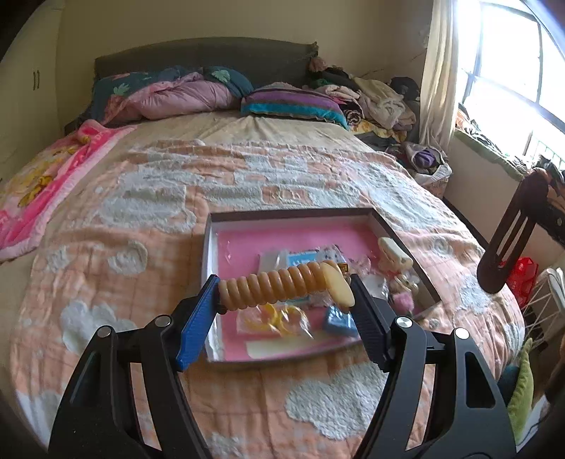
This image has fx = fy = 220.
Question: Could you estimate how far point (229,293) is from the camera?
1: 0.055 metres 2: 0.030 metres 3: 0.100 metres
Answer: 3: 0.100 metres

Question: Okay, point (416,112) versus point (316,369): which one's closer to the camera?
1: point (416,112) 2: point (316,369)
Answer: 2: point (316,369)

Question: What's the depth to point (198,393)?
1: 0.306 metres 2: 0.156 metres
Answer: 2: 0.156 metres

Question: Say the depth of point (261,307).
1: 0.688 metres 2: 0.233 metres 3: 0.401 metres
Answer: 2: 0.233 metres

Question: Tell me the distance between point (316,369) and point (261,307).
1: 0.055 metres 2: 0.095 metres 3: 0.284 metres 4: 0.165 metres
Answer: 2: 0.095 metres

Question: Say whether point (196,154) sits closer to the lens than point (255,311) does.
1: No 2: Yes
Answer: 1: No

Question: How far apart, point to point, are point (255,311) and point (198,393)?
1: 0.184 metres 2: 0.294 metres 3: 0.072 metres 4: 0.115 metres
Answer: 4: 0.115 metres

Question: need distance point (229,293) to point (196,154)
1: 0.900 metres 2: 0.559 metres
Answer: 2: 0.559 metres

